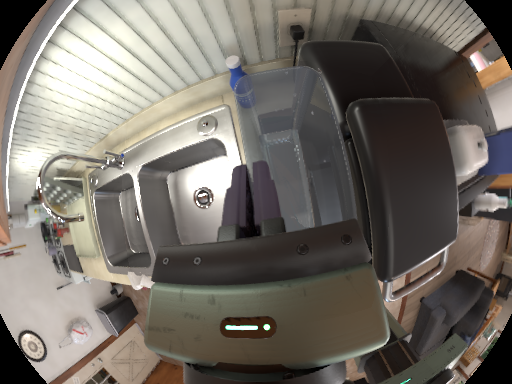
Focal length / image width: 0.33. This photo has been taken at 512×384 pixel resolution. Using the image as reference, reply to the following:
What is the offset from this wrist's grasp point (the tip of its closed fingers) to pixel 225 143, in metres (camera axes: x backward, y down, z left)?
(-0.334, -0.130, 0.086)

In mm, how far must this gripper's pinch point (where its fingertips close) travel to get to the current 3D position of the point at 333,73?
152

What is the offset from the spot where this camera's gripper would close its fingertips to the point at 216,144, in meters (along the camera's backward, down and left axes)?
(-0.393, -0.145, 0.126)

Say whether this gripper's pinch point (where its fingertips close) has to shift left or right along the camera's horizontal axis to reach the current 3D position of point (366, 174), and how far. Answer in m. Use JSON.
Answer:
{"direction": "right", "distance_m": 0.096}

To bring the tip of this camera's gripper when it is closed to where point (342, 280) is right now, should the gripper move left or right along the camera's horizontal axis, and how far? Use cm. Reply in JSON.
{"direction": "right", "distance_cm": 3.0}

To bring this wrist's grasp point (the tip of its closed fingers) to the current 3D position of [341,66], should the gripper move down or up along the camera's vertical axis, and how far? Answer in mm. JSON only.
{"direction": "up", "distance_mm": 138}

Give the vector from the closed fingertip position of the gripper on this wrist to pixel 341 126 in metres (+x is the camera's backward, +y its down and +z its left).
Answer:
(-0.022, -0.060, -0.089)

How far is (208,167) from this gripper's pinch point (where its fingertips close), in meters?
0.562

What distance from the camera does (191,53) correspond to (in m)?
0.272

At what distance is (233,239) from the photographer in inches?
2.98

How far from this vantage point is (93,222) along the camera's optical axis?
56.6 centimetres

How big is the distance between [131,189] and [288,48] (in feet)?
2.917

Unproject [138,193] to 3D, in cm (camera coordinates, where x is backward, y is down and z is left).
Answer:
(-51.1, 0.5, 42.0)

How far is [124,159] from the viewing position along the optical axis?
0.519m

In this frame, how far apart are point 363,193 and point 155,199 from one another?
2.193ft

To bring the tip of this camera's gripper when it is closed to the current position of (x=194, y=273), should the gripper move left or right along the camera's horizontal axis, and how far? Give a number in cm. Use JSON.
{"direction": "left", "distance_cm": 2.5}

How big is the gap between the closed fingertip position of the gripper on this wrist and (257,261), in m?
0.078

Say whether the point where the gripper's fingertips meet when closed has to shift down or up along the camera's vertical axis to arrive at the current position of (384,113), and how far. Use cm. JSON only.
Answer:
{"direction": "up", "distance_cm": 6.0}

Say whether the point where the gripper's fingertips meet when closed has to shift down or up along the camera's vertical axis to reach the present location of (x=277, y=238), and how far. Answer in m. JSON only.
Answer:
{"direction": "down", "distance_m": 0.026}

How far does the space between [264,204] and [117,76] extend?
1.474 ft
